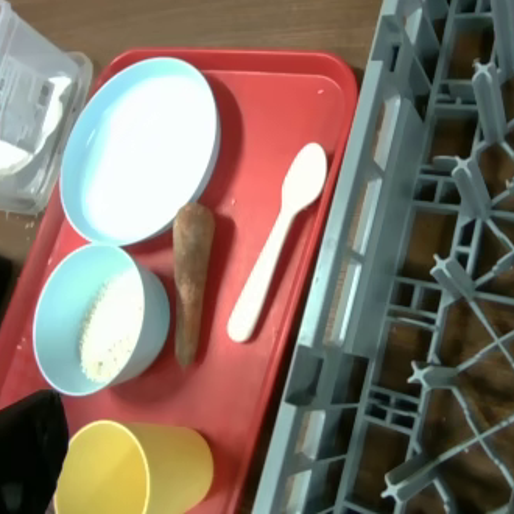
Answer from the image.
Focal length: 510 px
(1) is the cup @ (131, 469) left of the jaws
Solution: yes
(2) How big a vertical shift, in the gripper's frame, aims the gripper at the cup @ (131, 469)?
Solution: 23.0 cm down
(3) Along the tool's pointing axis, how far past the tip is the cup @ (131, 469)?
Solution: approximately 18.2 cm
